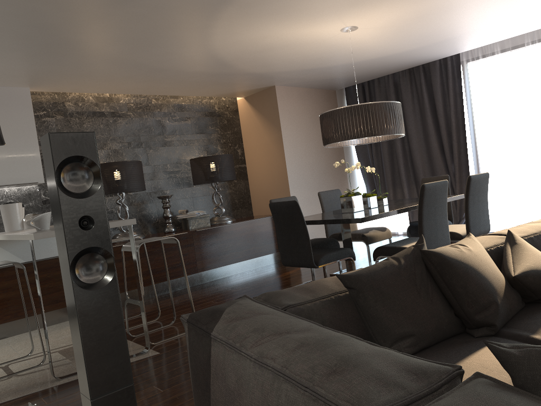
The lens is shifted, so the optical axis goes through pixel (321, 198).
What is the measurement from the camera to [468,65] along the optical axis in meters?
6.50

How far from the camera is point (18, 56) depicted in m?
4.02

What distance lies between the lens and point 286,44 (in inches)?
185

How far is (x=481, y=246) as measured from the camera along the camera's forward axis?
211 centimetres

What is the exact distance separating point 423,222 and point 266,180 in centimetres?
378

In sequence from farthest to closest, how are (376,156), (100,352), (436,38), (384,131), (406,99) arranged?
1. (376,156)
2. (406,99)
3. (436,38)
4. (384,131)
5. (100,352)

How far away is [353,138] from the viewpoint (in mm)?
4151

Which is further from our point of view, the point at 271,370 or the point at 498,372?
the point at 498,372

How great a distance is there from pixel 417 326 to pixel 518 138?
5189 mm

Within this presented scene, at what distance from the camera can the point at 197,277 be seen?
585 centimetres

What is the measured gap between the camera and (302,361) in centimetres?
108

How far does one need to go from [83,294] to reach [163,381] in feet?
6.93

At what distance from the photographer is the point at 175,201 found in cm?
642

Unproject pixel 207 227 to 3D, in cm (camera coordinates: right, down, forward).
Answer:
(-148, 38, 601)

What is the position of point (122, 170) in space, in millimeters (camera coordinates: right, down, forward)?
(-2287, -321, 5347)

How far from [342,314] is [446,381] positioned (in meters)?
0.86

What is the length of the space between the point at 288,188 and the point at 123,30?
10.8 feet

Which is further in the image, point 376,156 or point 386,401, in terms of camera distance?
point 376,156

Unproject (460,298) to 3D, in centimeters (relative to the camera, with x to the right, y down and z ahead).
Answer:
(54, 39, 180)

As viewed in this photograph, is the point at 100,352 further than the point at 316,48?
No

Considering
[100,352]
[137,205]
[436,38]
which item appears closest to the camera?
[100,352]

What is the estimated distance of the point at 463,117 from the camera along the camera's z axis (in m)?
6.48

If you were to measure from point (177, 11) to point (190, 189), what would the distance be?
3.42m
